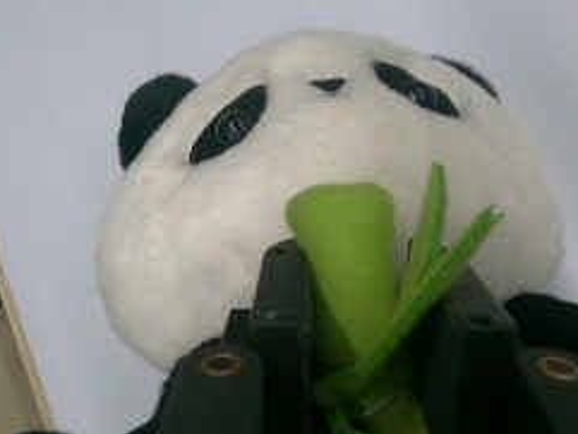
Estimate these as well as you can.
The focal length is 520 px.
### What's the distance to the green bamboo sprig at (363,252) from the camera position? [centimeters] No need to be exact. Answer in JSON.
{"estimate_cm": 9}

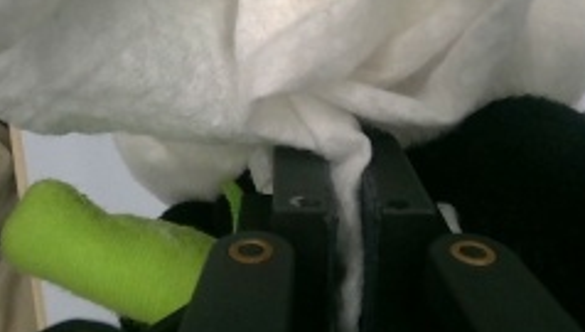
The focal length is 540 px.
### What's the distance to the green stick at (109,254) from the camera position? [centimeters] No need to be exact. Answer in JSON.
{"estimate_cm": 9}

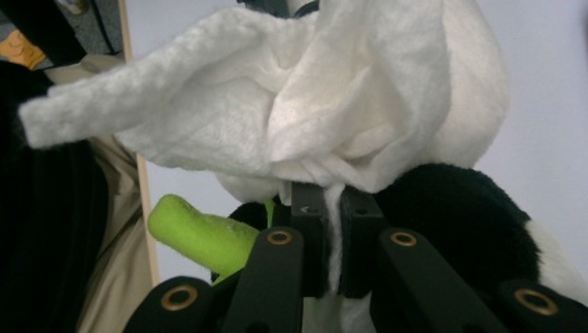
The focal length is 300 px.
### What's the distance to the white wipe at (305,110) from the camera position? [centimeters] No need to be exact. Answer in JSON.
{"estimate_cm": 9}

